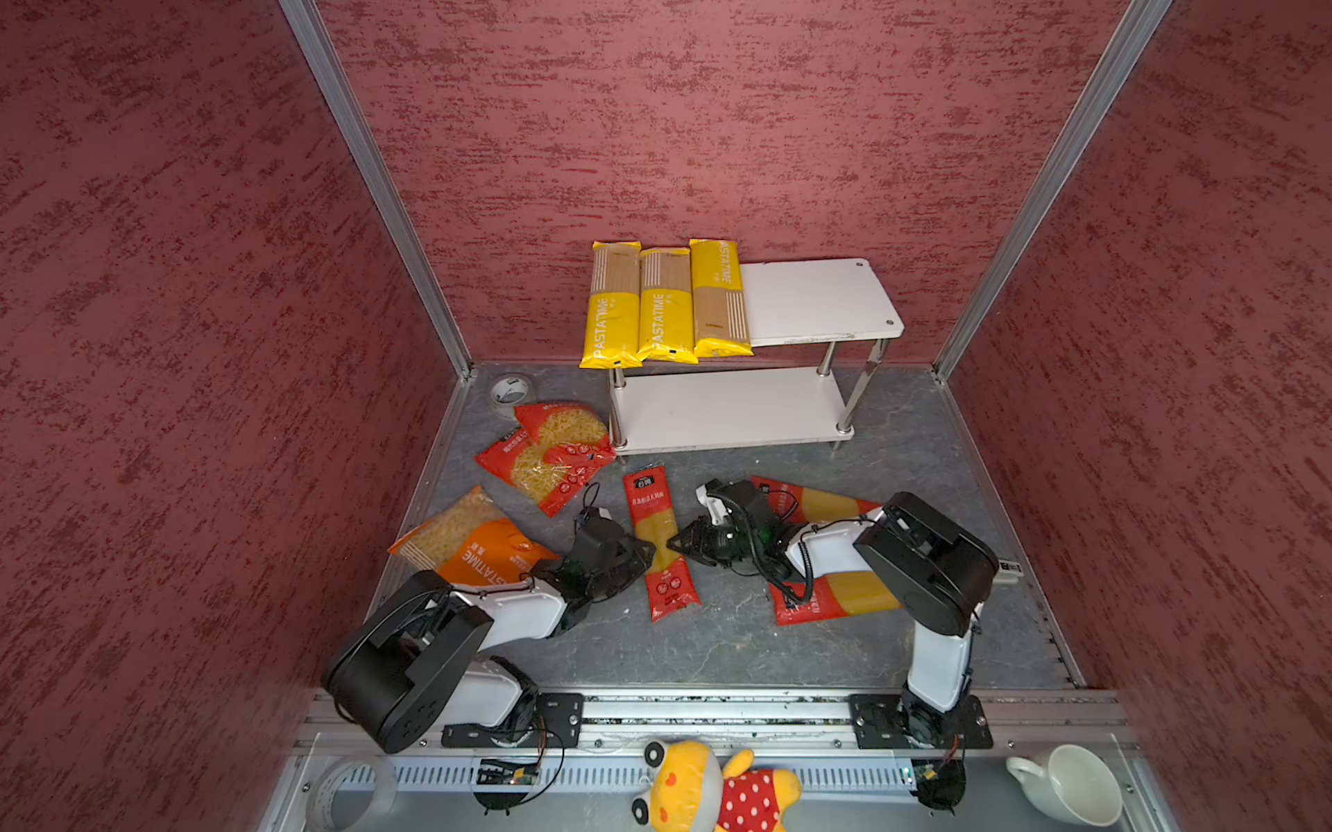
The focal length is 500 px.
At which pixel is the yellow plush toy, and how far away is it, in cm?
(688, 787), 64.2 cm
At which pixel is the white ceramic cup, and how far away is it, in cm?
(1071, 785), 69.9 cm
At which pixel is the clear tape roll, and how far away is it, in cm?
(348, 791), 70.0 cm
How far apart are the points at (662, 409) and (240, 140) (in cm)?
75.2
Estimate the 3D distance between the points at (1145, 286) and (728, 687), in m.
0.87
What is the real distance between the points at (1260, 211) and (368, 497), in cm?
133.6
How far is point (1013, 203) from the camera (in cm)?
95.4
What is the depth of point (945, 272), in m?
1.07
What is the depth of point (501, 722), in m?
0.63
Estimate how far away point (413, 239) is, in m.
0.99
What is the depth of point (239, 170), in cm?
63.7
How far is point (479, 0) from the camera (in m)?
0.71
